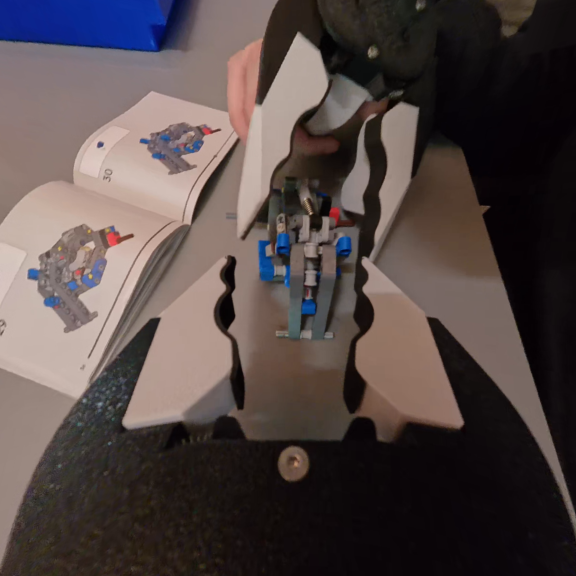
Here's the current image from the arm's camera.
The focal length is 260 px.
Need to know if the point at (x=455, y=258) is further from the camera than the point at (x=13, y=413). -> yes
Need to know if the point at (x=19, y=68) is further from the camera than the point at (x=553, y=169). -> yes
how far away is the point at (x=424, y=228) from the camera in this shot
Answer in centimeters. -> 21.8
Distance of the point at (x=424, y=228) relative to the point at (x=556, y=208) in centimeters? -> 9.1
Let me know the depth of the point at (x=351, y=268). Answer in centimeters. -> 20.2
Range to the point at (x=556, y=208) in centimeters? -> 18.8
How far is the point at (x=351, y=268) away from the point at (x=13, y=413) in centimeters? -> 23.4
